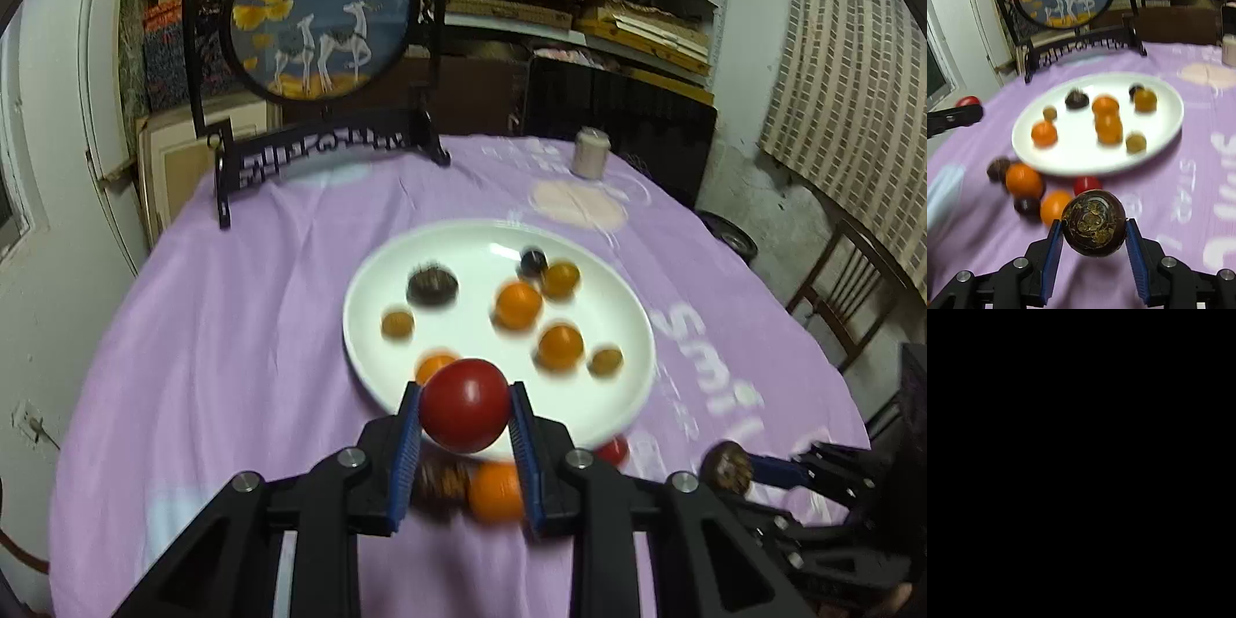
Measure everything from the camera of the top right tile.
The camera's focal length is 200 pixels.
The dark brown mottled fruit near column 1093, row 222 is how far from the camera? Use a full sentence. Answer: The distance from the camera to the dark brown mottled fruit near column 1093, row 222 is 10.8 cm.
How wide do my fingers need to spread to hold the dark brown mottled fruit near column 1093, row 222? Use a full sentence. Answer: The real-world width of the dark brown mottled fruit near column 1093, row 222 is close to 3.7 cm.
Please tell me the depth of the dark plum near column 1027, row 206 as seen from the camera. Use a full sentence. Answer: From the viewpoint of this photo, the dark plum near column 1027, row 206 is 19.0 cm away.
